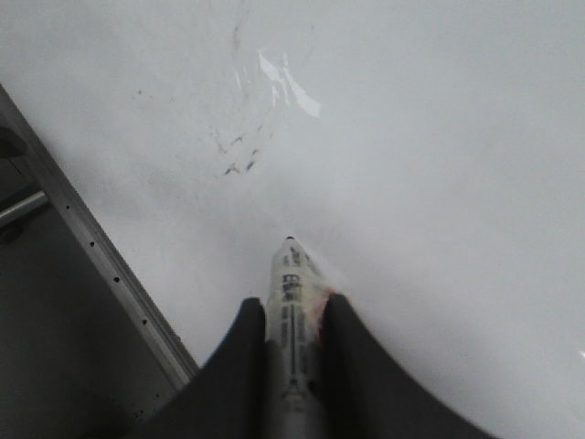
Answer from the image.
Order the spot at pixel 212,71 and the spot at pixel 383,88 by distance to the camera: which is closest? Answer: The spot at pixel 383,88.
Give me the depth of the spot at pixel 41,69. I need it in mm. Answer: 305 millimetres.
What's the depth to the spot at pixel 200,193? I need it in mm. Answer: 236 millimetres.
Depth to the spot at pixel 515,198, please. I need it in mm. Answer: 162 millimetres.
From this vantage point, how far off is the spot at pixel 482,147? I need it in mm. Answer: 167 millimetres.
